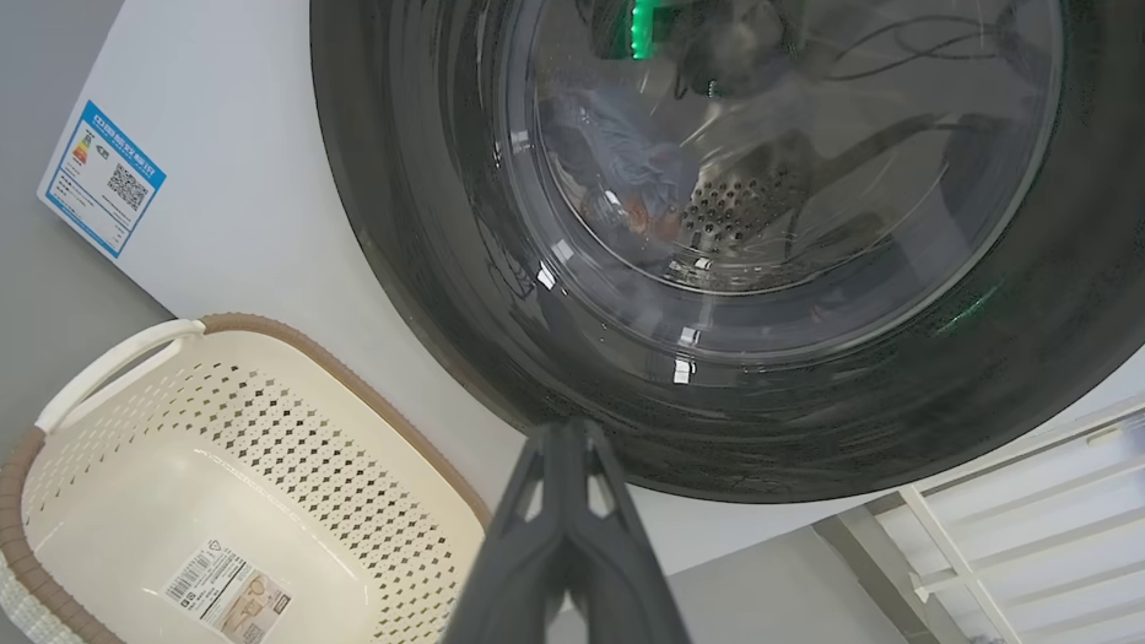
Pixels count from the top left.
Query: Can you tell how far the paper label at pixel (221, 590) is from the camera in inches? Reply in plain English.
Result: The depth is 15.9 inches.
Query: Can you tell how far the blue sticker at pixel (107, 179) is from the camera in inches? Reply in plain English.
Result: The depth is 15.6 inches.
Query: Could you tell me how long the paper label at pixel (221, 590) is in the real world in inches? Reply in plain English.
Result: 2.9 inches.
